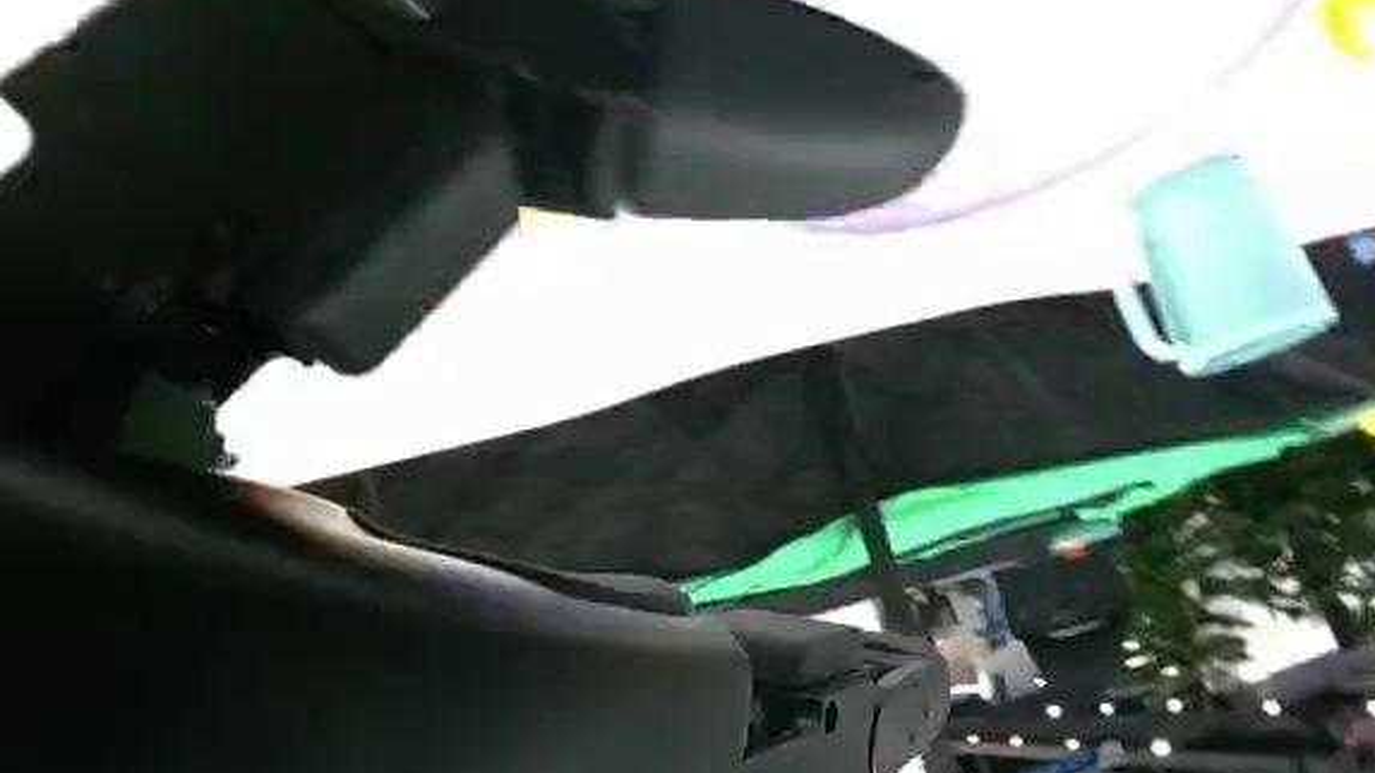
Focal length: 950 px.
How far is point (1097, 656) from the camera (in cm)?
309.0
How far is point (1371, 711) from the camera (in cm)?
431.9
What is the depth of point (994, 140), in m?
0.36
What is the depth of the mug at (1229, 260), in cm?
46.5
